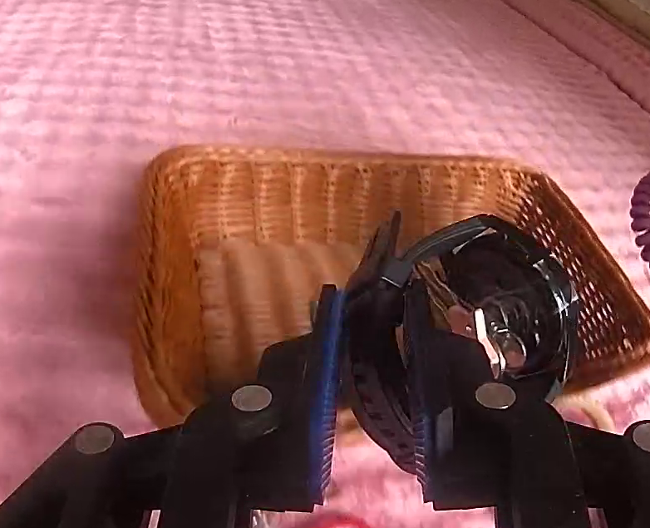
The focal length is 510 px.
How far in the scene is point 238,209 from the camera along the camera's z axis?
13.18 inches

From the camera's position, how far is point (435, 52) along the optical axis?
67.7cm

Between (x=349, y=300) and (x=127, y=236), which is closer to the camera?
(x=349, y=300)

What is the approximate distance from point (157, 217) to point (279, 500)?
0.215 metres

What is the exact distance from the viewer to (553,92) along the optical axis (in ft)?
2.209

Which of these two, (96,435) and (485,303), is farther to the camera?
(485,303)

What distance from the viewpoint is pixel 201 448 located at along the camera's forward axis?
2.89 inches

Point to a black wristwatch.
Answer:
[494, 313]

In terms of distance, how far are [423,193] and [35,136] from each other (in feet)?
1.053

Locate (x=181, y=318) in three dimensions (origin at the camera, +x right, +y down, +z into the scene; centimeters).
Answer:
(-7.2, 2.9, 25.1)

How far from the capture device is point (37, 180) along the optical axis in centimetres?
34.0

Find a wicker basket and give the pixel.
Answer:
[178,255]

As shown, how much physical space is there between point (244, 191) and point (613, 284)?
250 mm

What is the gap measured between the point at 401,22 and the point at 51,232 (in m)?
0.639

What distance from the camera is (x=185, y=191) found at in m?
0.311

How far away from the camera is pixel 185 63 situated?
50.6 cm

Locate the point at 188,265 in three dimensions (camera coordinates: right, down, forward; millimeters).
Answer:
(-81, 3, 297)

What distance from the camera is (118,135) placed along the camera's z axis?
0.396 m
